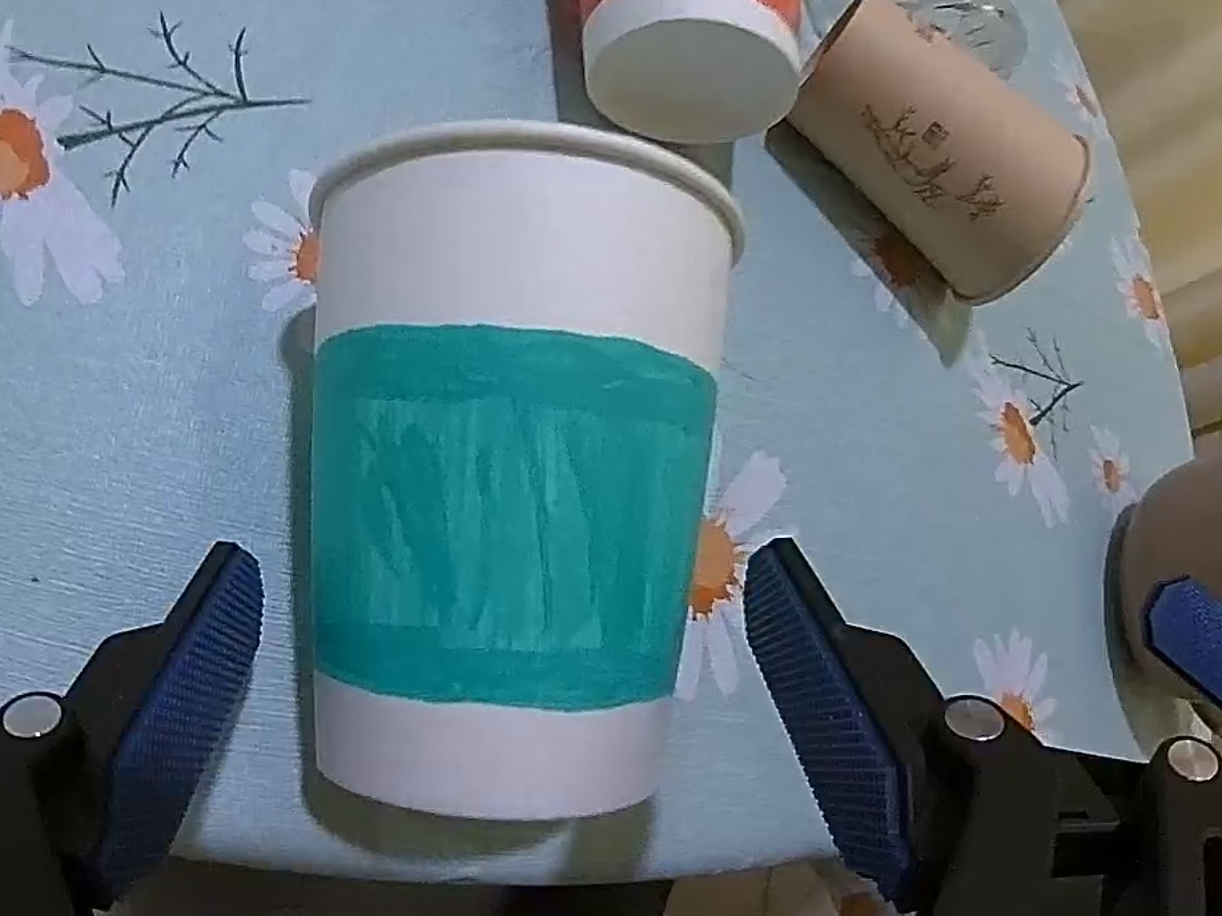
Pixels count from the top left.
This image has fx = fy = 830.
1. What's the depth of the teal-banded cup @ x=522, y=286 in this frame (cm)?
The depth is 10.3 cm.
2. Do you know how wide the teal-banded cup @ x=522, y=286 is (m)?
Looks like 0.056 m.
